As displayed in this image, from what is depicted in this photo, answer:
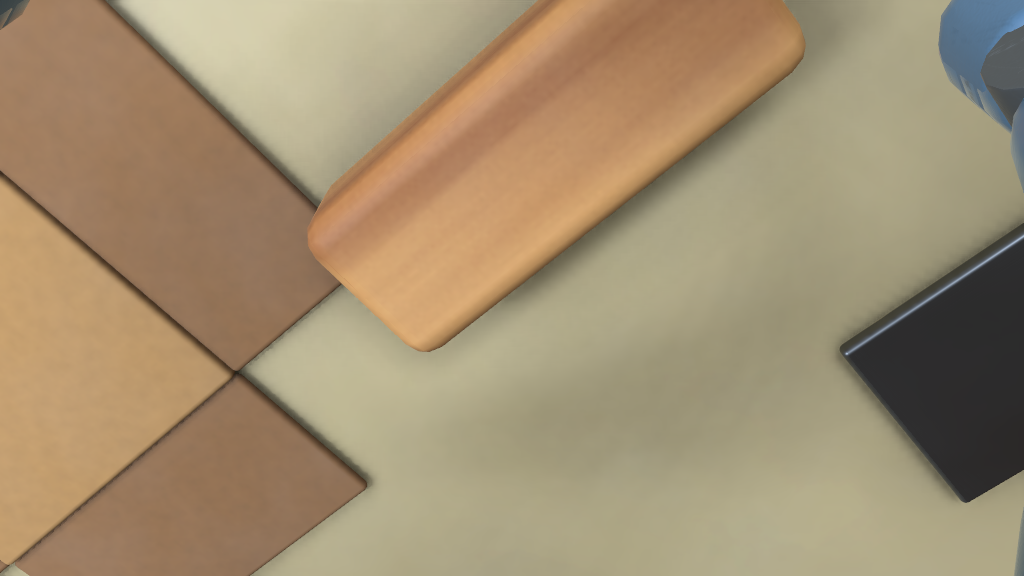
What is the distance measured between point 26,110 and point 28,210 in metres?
0.029

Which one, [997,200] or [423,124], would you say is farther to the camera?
[997,200]

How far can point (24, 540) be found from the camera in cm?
31.3

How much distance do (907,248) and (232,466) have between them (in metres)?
0.228

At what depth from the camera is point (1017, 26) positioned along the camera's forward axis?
0.117 meters

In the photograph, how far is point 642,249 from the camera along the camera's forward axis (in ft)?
0.895

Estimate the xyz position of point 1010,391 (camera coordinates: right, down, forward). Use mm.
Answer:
(160, 33, 289)

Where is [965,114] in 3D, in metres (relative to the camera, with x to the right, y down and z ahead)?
(0.129, -0.049, 0.255)

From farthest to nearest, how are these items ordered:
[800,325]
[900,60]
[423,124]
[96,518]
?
[96,518]
[800,325]
[900,60]
[423,124]

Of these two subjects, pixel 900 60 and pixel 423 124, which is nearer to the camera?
pixel 423 124

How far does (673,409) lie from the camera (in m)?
0.298

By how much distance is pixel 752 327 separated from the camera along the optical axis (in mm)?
285

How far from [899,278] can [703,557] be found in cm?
12.2

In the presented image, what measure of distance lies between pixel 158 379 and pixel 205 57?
0.104 meters

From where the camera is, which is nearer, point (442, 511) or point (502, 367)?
point (502, 367)

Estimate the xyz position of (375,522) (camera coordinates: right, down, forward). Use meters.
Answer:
(-0.048, 0.083, 0.318)

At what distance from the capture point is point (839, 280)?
27.8 centimetres

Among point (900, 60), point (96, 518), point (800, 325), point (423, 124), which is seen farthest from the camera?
point (96, 518)

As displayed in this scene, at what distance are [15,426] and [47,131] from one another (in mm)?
103

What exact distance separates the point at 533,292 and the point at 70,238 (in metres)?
0.139

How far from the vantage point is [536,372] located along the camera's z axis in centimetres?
29.1

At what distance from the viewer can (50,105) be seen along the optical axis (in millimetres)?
248

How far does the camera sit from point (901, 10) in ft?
0.797
